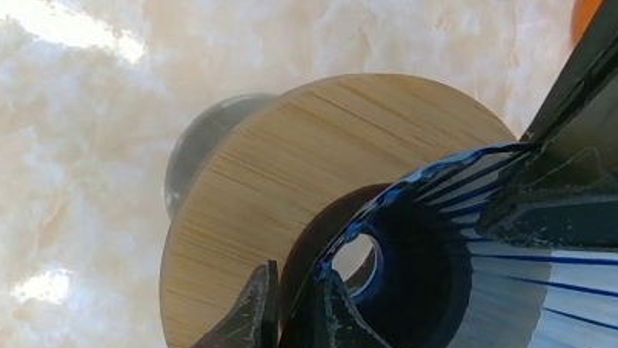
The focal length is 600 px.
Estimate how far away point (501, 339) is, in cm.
17.4
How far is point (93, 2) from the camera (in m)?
0.259
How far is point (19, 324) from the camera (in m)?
0.275
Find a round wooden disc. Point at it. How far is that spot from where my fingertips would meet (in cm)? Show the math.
Where the fingertips would meet: at (298, 284), depth ≈ 14.9 cm
Round wooden disc: at (342, 134), depth ≈ 15.7 cm
Ahead = object depth − fingertip depth = 15.7 − 14.9 = 0.8 cm
Right of the fingertips ≈ 1.1 cm
Down from the fingertips ≈ -3.8 cm
Total distance = √(ahead² + right² + down²) = √(0.8² + 1.1² + (-3.8)²) = 4.0 cm
